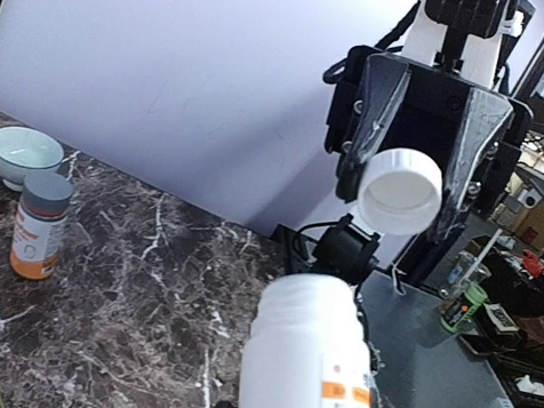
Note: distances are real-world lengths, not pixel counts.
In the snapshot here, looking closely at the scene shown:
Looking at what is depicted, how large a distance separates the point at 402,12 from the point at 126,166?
59.5cm

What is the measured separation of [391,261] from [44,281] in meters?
0.714

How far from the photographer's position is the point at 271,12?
0.622 meters

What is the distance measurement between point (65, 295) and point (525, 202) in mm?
958

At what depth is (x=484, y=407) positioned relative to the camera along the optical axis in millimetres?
558

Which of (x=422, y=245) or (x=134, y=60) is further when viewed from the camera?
(x=422, y=245)

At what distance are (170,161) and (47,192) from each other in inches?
16.08

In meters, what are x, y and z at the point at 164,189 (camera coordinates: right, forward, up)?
(-0.213, 0.754, 0.029)

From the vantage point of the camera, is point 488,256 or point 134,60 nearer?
point 134,60

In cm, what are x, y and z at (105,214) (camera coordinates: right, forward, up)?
(-24.0, 53.2, -1.4)

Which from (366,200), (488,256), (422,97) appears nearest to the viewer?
(366,200)

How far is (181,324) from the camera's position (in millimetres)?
434

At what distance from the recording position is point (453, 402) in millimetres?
535

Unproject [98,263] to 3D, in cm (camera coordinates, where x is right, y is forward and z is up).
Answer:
(-21.2, 44.5, -7.2)

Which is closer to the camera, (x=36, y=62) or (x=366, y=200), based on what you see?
(x=366, y=200)

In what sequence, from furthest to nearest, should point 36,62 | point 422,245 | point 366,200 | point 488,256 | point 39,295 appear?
point 488,256 → point 422,245 → point 36,62 → point 39,295 → point 366,200

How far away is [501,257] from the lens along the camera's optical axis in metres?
3.254

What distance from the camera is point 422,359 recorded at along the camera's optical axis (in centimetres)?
61.2

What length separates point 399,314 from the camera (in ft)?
2.346

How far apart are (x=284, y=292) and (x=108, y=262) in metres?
0.418

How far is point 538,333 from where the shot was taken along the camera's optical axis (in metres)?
2.816

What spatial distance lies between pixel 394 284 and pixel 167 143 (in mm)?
559

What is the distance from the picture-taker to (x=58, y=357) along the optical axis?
1.014 ft
